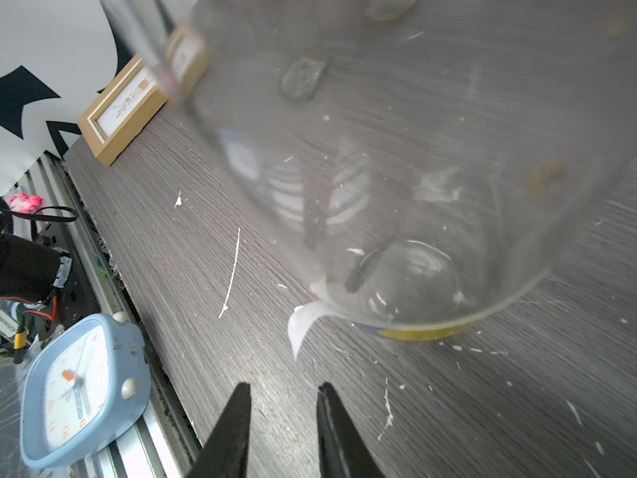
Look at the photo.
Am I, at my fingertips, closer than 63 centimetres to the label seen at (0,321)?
Yep
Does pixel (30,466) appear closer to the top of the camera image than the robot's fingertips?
Nope.
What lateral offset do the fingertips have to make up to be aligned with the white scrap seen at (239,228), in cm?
About 4.7 centimetres to the left.
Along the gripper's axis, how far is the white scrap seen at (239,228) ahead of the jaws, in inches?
About 6.5 inches.
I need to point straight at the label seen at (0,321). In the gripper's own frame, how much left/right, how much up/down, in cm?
Move 31.8 centimetres to the left and 11.7 centimetres down.
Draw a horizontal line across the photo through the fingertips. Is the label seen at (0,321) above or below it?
In the photo, the label seen at (0,321) is above the fingertips.
